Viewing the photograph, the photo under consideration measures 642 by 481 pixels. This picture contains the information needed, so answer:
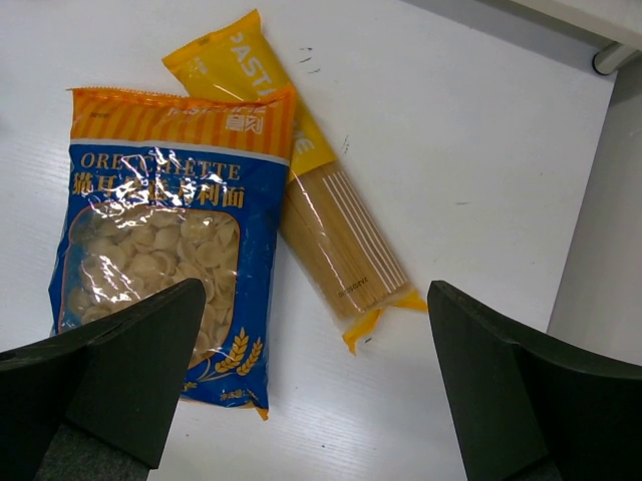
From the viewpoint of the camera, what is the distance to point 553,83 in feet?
1.243

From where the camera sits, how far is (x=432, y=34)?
0.373 m

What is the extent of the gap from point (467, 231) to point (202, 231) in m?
0.234

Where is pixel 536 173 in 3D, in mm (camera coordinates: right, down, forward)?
(196, -61, 372)

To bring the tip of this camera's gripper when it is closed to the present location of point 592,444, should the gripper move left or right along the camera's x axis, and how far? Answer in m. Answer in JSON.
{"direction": "right", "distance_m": 0.046}

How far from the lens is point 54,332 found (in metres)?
0.287

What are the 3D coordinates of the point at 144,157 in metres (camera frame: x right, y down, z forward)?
(-0.135, -0.058, 0.285)

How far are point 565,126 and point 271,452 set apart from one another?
407mm

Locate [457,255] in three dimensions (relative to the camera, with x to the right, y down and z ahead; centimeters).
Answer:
(11.8, 1.6, 36.2)

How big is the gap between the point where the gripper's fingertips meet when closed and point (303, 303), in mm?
204

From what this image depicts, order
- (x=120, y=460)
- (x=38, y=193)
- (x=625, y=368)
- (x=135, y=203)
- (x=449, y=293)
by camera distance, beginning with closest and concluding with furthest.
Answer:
(x=625, y=368), (x=120, y=460), (x=449, y=293), (x=135, y=203), (x=38, y=193)

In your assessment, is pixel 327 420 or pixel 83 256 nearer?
pixel 83 256

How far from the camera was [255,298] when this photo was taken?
0.299m

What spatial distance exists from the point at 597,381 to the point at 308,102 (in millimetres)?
342

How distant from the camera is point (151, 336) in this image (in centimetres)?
10.7

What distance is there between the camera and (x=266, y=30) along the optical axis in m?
0.361

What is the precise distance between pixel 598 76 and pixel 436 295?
378mm

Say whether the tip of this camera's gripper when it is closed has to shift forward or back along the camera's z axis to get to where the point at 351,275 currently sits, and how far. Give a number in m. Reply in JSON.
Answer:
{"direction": "forward", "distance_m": 0.164}

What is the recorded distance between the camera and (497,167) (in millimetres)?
370

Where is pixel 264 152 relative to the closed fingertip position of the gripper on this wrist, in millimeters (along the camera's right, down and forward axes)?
(-44, -83, 149)

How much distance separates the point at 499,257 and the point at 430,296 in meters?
0.247

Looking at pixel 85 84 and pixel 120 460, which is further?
pixel 85 84

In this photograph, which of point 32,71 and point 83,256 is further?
point 32,71

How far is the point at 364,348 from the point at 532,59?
12.58 inches

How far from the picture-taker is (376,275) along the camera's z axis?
1.035 feet

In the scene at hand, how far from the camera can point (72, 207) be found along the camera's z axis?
0.936ft

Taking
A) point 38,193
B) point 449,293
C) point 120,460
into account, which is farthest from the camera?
point 38,193
